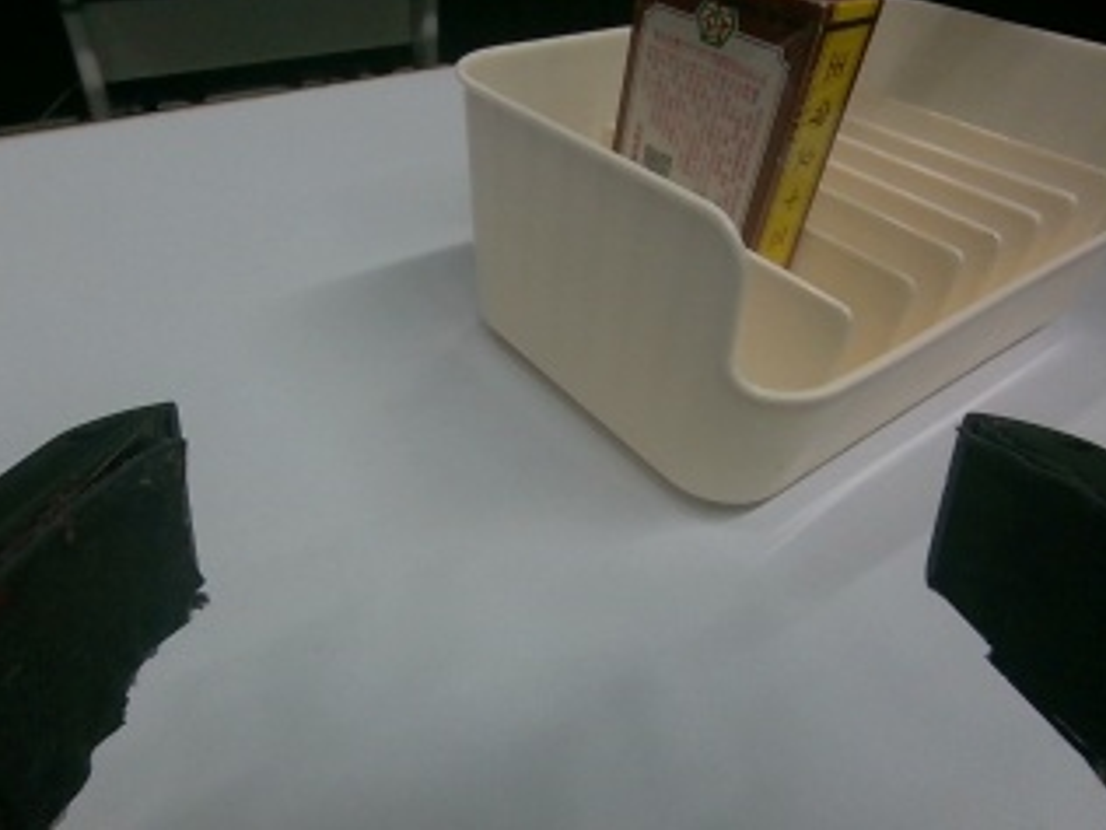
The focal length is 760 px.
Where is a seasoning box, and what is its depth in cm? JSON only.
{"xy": [743, 54], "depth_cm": 20.5}
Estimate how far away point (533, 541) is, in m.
0.21
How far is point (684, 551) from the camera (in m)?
0.21
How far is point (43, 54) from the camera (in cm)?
139.7
